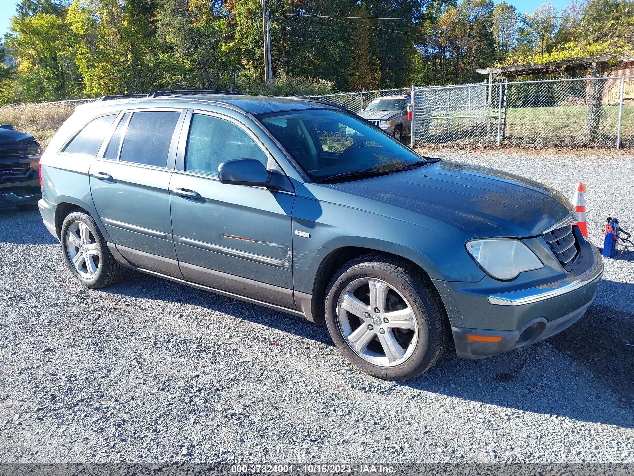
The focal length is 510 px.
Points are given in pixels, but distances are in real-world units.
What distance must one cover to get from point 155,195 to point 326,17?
4552 centimetres

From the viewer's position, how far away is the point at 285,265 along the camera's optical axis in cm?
352

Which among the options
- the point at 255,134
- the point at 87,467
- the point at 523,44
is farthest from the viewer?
the point at 523,44

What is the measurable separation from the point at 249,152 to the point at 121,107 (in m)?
1.74

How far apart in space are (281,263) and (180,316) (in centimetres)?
138

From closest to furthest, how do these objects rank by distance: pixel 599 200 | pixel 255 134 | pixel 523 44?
pixel 255 134 < pixel 599 200 < pixel 523 44

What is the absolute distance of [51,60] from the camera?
57188 mm

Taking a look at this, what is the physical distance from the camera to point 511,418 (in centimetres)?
292

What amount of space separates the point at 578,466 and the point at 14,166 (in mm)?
8993

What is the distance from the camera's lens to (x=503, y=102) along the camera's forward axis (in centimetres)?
1521

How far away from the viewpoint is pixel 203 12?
4831cm

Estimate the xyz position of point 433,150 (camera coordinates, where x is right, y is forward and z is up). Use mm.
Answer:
(3557, 15703, 2676)

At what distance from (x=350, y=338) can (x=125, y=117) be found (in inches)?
115

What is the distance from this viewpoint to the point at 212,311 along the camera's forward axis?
4.50m

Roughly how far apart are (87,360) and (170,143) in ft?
5.84

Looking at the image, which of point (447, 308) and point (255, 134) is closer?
point (447, 308)

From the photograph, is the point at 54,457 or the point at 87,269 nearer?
the point at 54,457

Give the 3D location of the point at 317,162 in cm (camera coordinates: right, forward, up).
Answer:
(0, 377, 55)

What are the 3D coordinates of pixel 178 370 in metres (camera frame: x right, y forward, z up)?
(-0.95, 3.53, -0.91)

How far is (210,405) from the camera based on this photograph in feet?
10.2

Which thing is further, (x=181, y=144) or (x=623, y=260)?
(x=623, y=260)

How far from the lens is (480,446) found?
2.69 m

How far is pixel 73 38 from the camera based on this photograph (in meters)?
55.3
